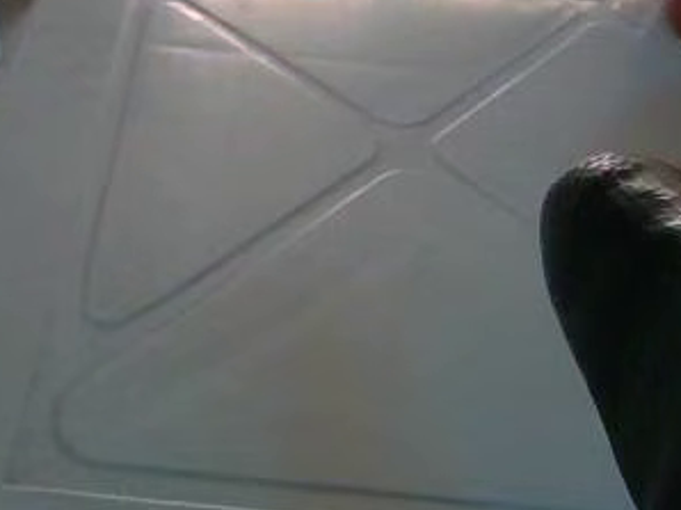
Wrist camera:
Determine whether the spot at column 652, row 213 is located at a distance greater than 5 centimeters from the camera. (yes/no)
yes
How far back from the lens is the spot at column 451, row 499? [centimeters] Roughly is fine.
Somewhere near 15 centimeters.
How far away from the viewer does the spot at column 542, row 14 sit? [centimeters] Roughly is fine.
Looks like 30 centimeters.
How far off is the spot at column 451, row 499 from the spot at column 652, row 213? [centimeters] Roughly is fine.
roughly 7 centimeters
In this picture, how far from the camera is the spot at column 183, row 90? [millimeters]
That's 231 millimeters.
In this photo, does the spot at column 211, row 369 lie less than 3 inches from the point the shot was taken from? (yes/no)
no
